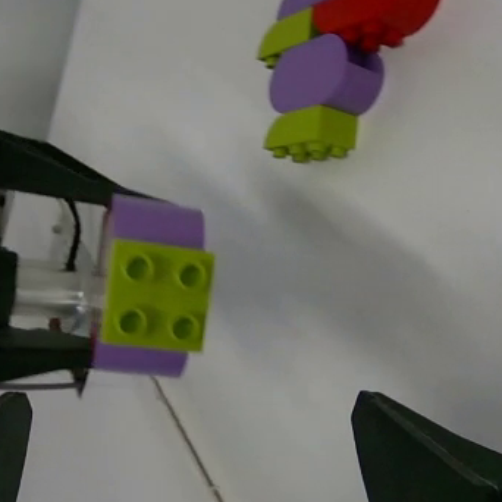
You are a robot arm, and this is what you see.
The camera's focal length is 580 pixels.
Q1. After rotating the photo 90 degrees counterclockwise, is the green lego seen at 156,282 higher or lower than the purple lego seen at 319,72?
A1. lower

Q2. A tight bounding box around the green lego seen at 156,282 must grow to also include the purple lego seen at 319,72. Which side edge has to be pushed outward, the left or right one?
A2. right

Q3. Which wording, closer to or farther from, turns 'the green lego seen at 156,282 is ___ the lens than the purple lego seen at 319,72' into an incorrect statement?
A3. farther from

